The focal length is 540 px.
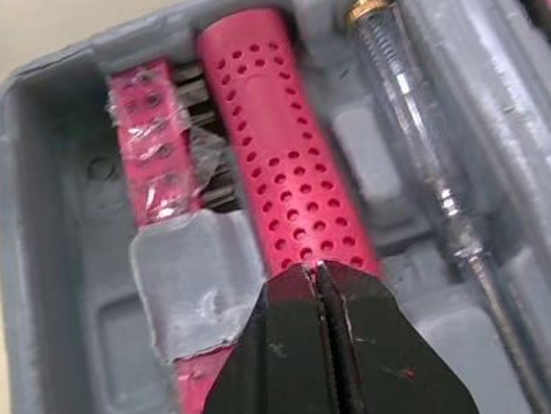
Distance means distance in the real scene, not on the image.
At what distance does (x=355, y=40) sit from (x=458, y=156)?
0.041 metres

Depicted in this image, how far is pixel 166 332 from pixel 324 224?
4.1 centimetres

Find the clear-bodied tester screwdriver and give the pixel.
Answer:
[429, 169]

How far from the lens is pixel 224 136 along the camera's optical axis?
136 mm

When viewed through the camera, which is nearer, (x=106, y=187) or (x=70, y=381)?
(x=70, y=381)

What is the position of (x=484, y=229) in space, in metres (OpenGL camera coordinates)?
(0.043, -0.005, -0.110)

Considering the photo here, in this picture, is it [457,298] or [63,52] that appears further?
[63,52]

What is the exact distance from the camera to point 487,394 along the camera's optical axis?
9.6 centimetres

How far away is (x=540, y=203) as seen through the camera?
0.341 feet

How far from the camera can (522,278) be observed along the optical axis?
102 millimetres

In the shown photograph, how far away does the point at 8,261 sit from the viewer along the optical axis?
0.125 metres

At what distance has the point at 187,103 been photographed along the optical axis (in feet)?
0.452

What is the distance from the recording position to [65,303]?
0.415ft

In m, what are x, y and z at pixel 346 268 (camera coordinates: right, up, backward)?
(0.013, -0.011, -0.097)

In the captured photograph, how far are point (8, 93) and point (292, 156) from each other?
0.260ft

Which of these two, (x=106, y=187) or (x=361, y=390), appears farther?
(x=106, y=187)

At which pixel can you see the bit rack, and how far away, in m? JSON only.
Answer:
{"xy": [150, 143], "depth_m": 0.131}

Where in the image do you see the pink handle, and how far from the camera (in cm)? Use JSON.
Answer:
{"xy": [281, 143], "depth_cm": 12.2}

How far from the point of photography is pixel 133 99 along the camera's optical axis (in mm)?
137

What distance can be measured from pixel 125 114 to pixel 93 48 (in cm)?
2.0
